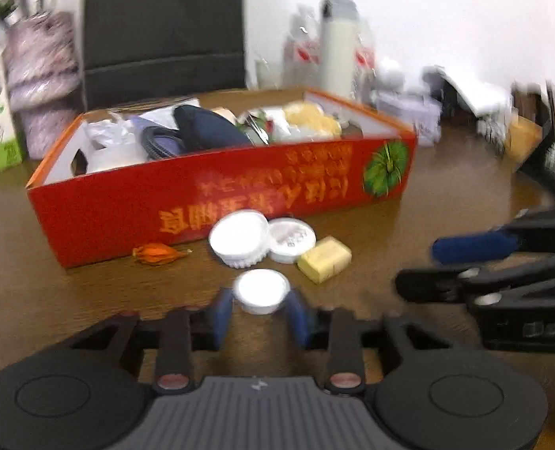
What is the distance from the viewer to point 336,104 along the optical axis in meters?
0.358

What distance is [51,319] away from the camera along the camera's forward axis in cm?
14.2

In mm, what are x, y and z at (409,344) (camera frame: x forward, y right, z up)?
(74, 38, -34)

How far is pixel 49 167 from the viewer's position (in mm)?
171

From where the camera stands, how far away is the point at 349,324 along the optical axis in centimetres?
9.1

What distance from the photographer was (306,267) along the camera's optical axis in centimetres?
19.0

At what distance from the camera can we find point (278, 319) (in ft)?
0.534

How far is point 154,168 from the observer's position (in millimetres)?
166

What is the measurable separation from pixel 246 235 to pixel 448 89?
0.729 meters

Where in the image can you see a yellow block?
(324,259)

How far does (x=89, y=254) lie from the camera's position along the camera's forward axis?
0.589 ft

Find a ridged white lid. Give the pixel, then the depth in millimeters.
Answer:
(239,237), 192 millimeters

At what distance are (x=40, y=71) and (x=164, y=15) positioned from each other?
20.2 centimetres

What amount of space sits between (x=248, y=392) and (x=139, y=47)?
452 mm

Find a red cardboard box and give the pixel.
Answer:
(247, 192)

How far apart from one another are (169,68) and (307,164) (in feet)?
1.002

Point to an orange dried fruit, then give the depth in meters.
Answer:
(158,254), 0.186 meters

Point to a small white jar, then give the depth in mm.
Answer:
(261, 290), 168 mm

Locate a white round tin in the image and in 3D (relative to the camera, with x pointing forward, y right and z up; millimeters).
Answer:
(291,238), at (209, 10, -9)

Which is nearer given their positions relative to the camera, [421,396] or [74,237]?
[421,396]

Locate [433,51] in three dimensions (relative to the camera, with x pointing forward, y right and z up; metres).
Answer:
(0.594, 0.413, 0.449)

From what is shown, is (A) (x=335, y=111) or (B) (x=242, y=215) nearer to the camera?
(B) (x=242, y=215)

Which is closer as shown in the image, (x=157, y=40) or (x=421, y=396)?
(x=421, y=396)
